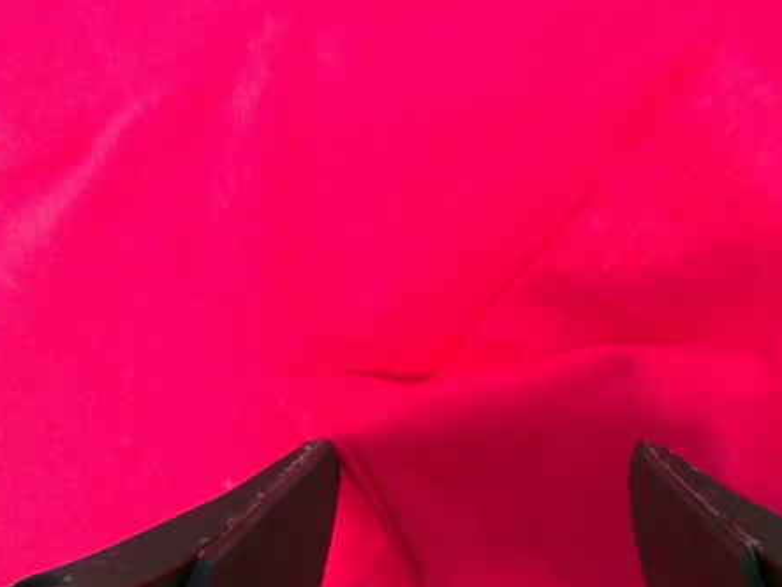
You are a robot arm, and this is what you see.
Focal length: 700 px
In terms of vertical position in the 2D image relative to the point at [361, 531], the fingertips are further up.
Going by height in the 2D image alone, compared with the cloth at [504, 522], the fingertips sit higher.
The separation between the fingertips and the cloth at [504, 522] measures 4.4 cm.
